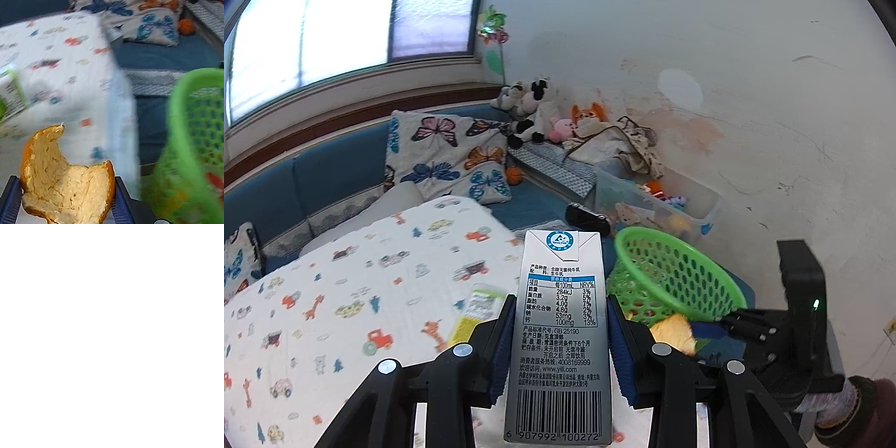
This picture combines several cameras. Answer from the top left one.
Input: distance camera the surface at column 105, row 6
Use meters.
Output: The surface at column 105, row 6 sits about 1.010 meters away.
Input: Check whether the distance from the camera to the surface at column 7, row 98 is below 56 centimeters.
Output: Yes
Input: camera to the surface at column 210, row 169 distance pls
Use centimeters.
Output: Close to 36.6 centimeters.
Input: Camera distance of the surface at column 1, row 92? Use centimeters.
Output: That's 23.3 centimeters.
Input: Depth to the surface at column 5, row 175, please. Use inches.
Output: That's 7.9 inches.
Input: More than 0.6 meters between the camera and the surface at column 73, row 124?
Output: No
